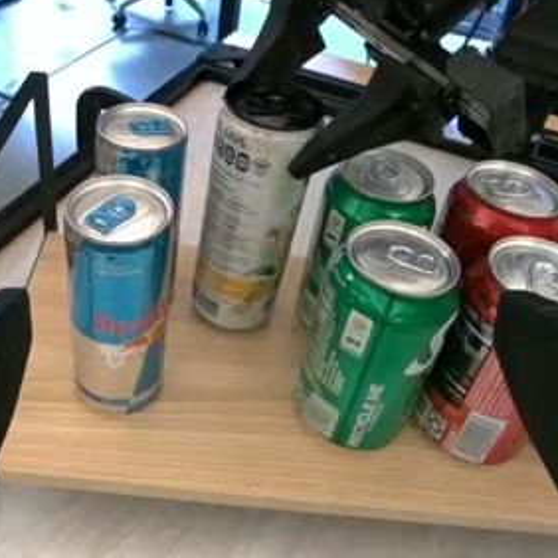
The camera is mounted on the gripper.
Tell me the width of the silver-blue can at (121, 212) in the real world. A rough figure will do. Answer: 49 mm
Give your best guess for how wide the green can at (388, 287) is. A rough figure will do. Answer: 61 mm
the white canned beverage at (270, 115), width
A rough figure will do. Answer: 51 mm
Of the white canned beverage at (270, 115) and the green can at (388, 287), which sits deeper in the scene? Answer: The white canned beverage
If you stretched a string from the green can at (388, 287) straight to the white canned beverage at (270, 115), how long would it be? A rough figure will do. Answer: 108 mm
What's the biggest dimension of the green can at (388, 287)? A rough figure will do. Answer: 125 mm
